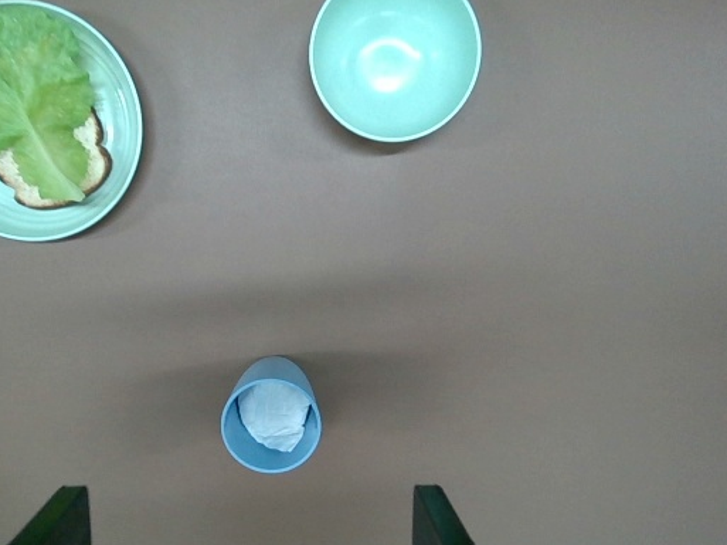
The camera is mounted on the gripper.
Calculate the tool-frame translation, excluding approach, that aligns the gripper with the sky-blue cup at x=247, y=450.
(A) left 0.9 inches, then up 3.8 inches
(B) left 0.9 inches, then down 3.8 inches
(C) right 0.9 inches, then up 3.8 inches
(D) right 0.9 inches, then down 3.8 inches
(B) left 0.9 inches, then down 3.8 inches
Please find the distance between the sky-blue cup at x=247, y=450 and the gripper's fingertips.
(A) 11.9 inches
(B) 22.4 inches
(A) 11.9 inches
